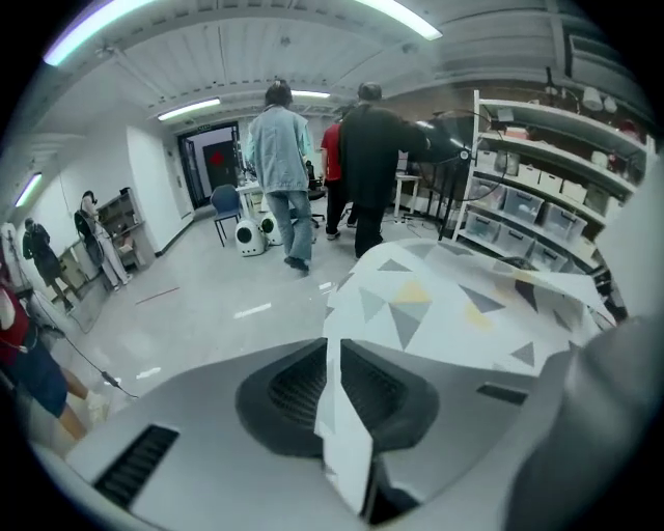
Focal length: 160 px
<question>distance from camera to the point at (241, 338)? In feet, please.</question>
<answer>Roughly 3.0 ft from the viewpoint.</answer>
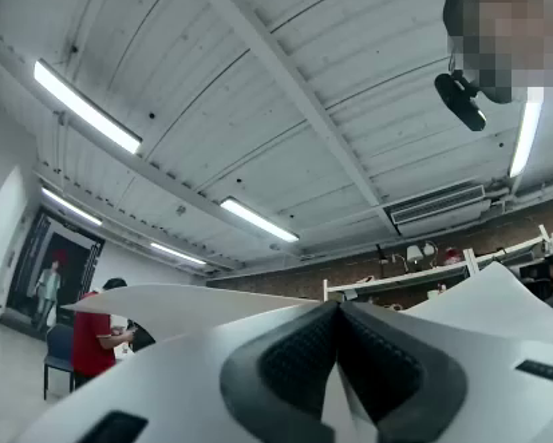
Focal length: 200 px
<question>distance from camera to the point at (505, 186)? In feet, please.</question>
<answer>Roughly 5.5 ft from the viewpoint.</answer>
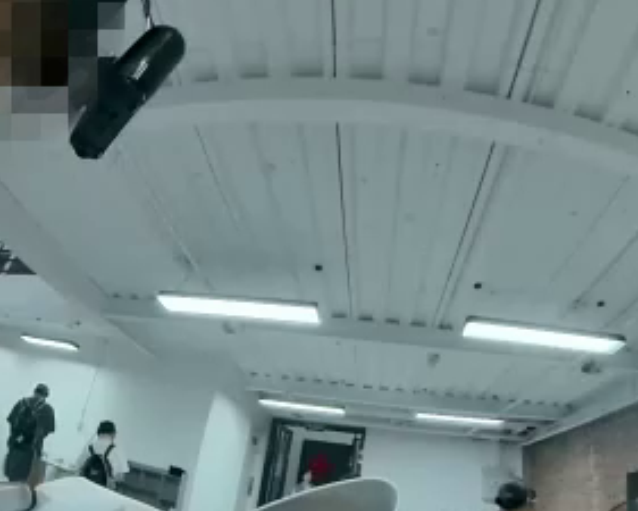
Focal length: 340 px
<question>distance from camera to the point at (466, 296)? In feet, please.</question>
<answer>Roughly 8.2 ft from the viewpoint.</answer>
